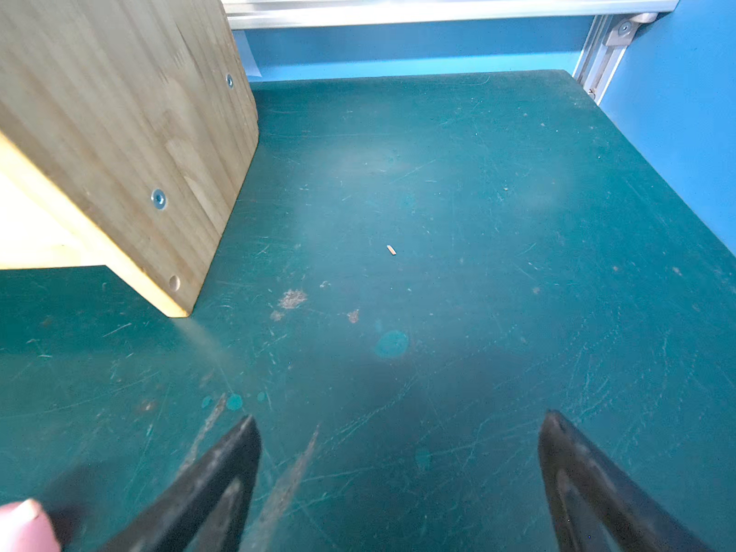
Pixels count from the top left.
The real-world distance between pixel (55, 309) and pixel (140, 42) is approximately sixteen centimetres.
Weighing pixel (55, 309) against pixel (140, 42) for camera distance, the nearer is pixel (140, 42).
The distance from the camera to pixel (461, 460) comes out to fifteen centimetres.
Pixel (373, 187) sits twenty-five centimetres from the camera.
